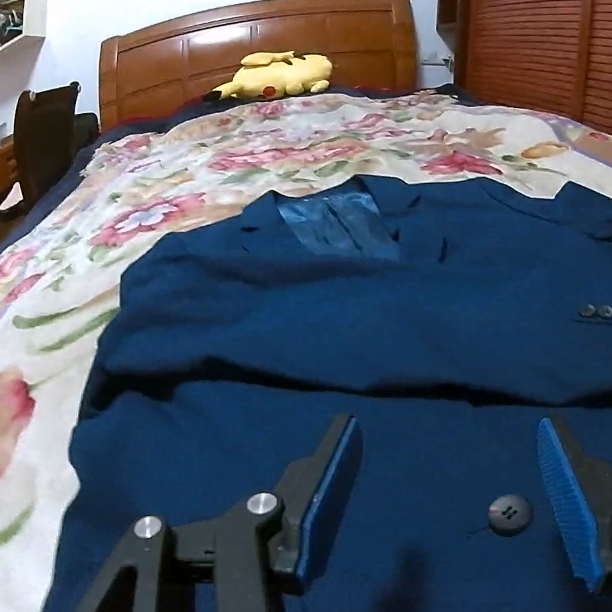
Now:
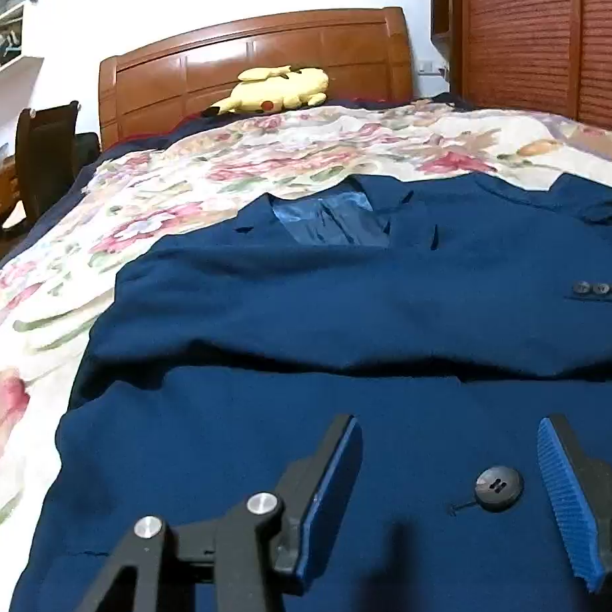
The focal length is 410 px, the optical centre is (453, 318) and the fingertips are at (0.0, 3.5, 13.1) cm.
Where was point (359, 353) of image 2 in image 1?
[372, 373]
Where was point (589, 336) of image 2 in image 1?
[594, 363]
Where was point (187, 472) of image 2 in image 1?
[208, 492]
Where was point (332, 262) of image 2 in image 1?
[341, 272]
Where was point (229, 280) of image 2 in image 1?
[237, 288]
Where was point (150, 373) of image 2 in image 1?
[162, 385]
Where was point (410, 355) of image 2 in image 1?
[422, 377]
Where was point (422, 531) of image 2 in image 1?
[436, 555]
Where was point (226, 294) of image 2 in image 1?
[235, 304]
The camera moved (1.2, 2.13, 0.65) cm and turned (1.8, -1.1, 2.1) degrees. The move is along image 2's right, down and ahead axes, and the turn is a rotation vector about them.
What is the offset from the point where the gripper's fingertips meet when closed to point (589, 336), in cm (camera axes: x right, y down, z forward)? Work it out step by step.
In image 1: (594, 363)
Lens distortion: small
With the camera's turn undone = (594, 363) rotated by (-1.8, 1.1, -2.1) degrees = (605, 371)
Shift in y = 371 - 336 = 35 px
Pixels from centre = 371 - 318 = 53 px
Depth = (focal length × move down - pixels from centre × move ahead) / shift = (410 × 2.13 - 53 × 0.65) / 35 = (873.3 - 34.45) / 35 = 838.85 / 35 = 24.0 cm
Right of the camera ≈ 8.3 cm
Down from the camera ≈ 1.1 cm
Offset = (right, down, depth) - fingertips = (8.3, 1.1, 24.0) - (0.0, 3.5, 13.1) = (8.3, -2.4, 10.9) cm
Would the fingertips close on that exact spot? no
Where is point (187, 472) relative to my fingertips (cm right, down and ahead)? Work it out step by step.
In image 1: (208, 492)
Lens distortion: too large to triangulate
Depth by eye ≈ 15.3 cm
Right of the camera ≈ -12.5 cm
Down from the camera ≈ 7.3 cm
Offset = (right, down, depth) - fingertips = (-12.5, 7.3, 15.3) - (0.0, 3.5, 13.1) = (-12.5, 3.8, 2.2) cm
Would the fingertips close on that exact spot? no
